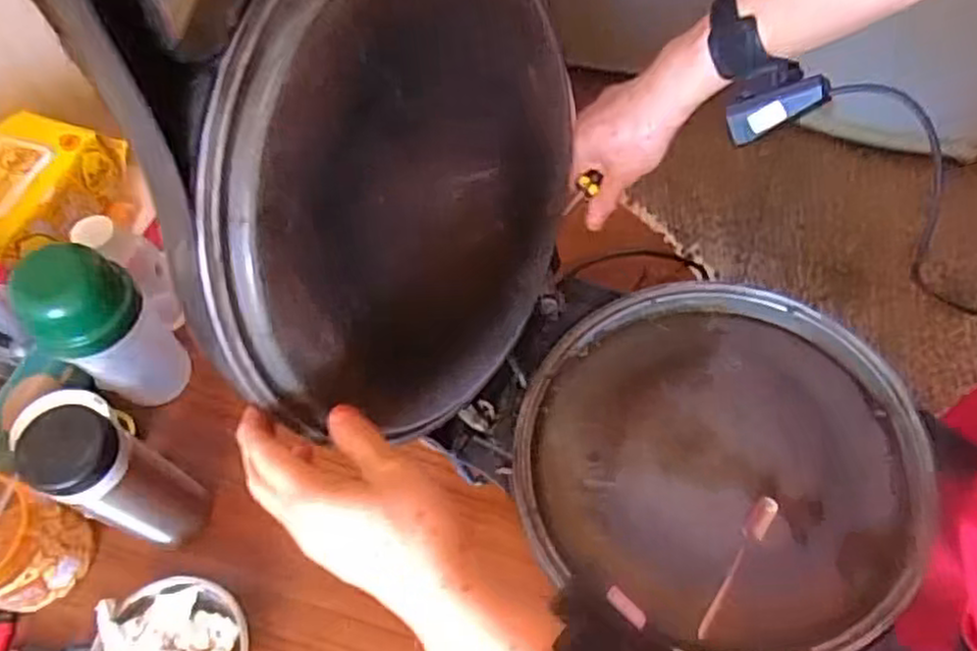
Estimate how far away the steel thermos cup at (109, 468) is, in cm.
57.5
